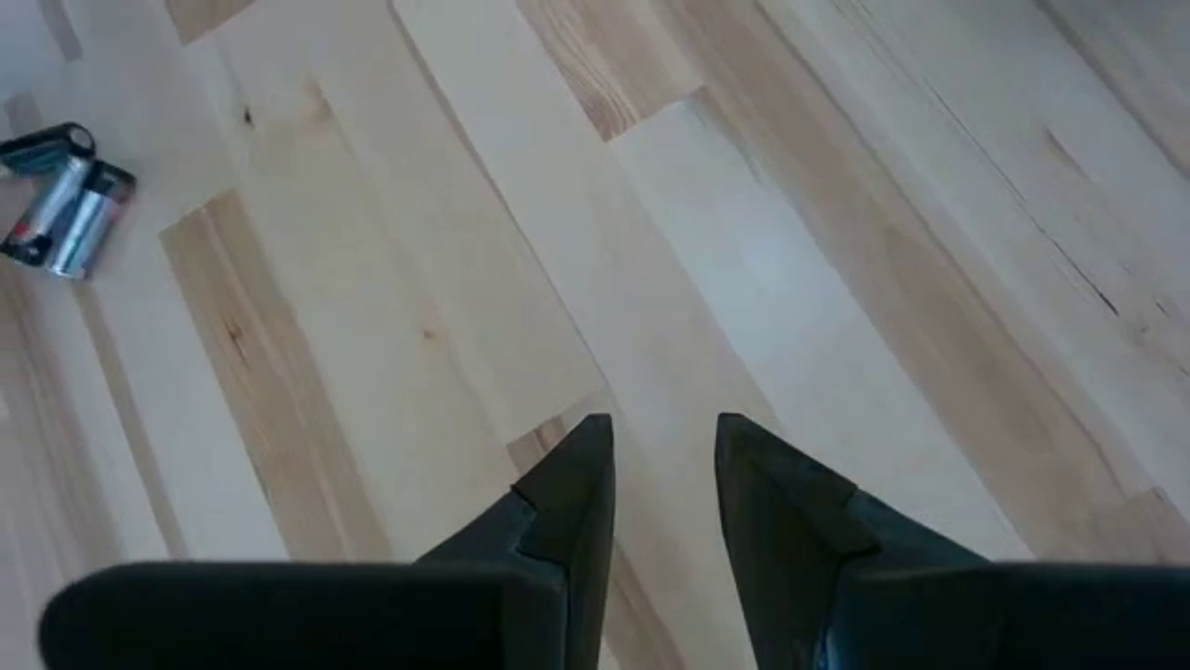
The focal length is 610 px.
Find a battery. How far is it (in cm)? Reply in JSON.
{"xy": [108, 185], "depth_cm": 25.2}
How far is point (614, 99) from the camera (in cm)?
23.2
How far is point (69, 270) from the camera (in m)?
0.245
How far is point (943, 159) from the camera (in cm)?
21.0
